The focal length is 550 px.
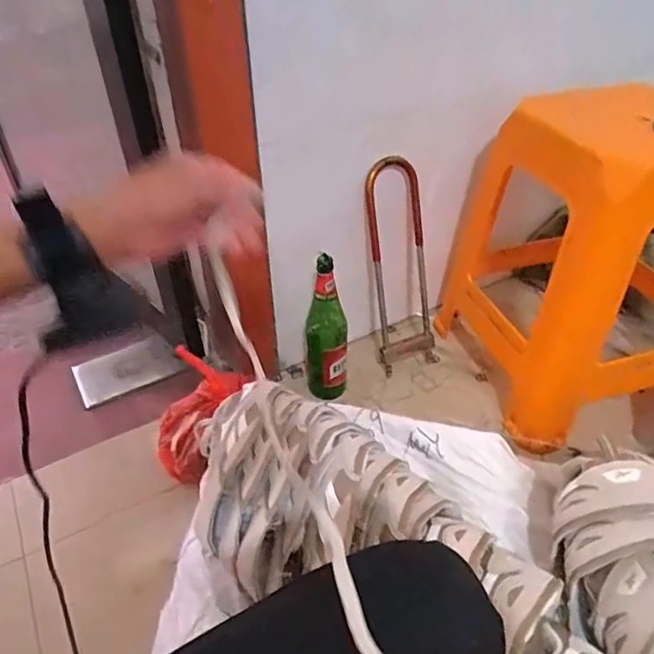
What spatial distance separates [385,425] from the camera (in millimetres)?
772

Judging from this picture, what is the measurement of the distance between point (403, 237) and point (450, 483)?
50.6cm

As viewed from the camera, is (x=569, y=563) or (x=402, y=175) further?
(x=402, y=175)

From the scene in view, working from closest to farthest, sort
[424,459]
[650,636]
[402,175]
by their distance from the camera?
[650,636]
[424,459]
[402,175]

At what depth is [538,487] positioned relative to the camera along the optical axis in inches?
29.25

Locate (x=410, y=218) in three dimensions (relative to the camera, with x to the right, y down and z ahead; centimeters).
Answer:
(15.9, -20.5, 103.3)

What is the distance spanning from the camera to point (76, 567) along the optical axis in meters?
0.78

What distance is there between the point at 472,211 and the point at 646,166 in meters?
0.37

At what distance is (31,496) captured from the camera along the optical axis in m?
0.77

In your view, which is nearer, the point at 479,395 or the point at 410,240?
the point at 479,395

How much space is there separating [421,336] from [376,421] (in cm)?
29.1

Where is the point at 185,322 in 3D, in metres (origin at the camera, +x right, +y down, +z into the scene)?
(-0.270, -0.009, 1.038)

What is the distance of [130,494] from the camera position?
824 mm

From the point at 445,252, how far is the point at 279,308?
358 mm

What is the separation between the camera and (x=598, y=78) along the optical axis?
40.56 inches

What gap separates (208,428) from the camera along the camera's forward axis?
2.335 ft

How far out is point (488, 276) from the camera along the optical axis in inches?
48.65

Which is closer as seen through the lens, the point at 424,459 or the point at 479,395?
the point at 424,459

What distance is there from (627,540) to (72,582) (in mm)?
717

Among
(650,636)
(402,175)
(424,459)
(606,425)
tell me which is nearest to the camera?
(650,636)

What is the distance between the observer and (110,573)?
30.67 inches

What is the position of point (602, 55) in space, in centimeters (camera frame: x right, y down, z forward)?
(50.9, -50.1, 100.9)

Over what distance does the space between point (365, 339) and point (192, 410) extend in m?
0.36
